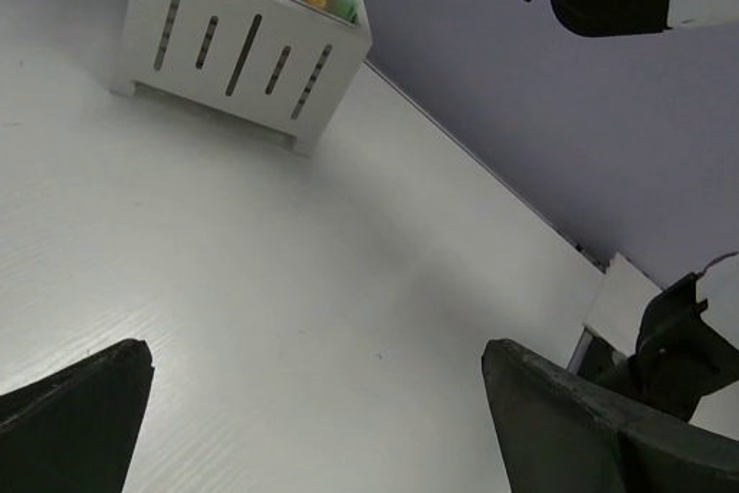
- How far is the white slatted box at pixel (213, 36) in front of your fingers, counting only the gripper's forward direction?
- I'd say 35.5 cm.
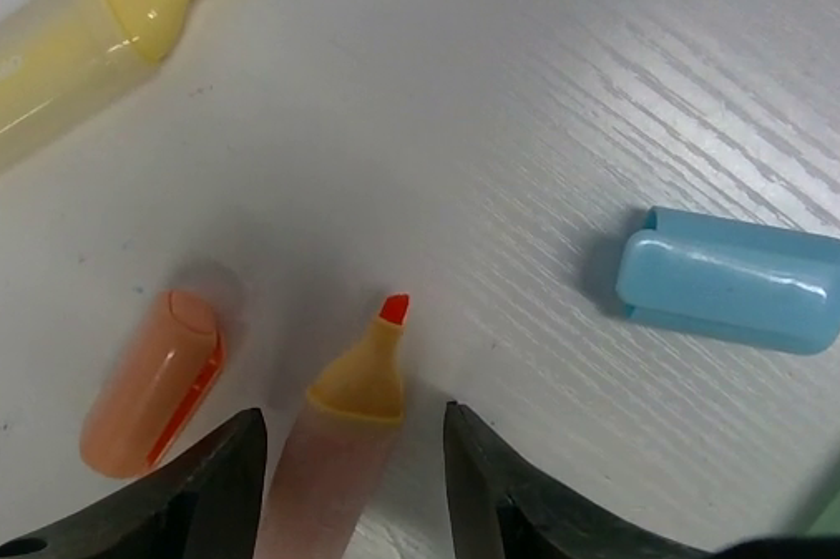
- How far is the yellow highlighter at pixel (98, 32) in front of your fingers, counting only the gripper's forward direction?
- I'd say 4.9 cm.
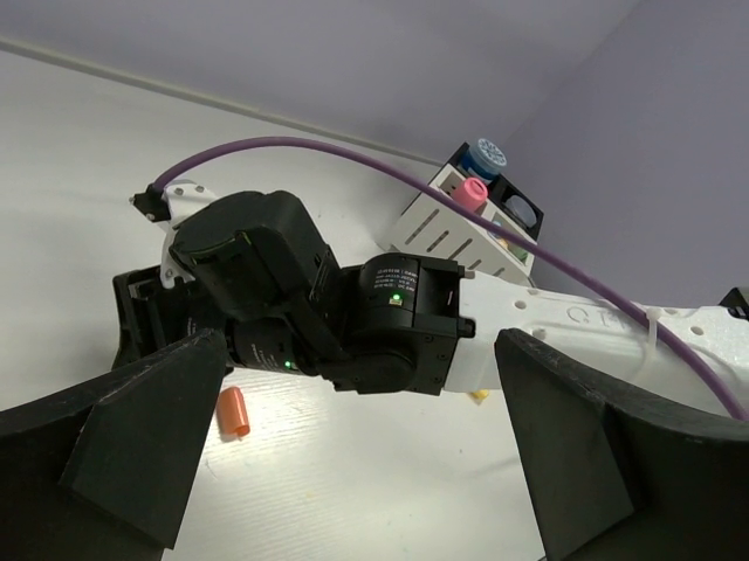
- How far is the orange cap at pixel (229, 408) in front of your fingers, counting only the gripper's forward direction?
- I'd say 9.3 cm.
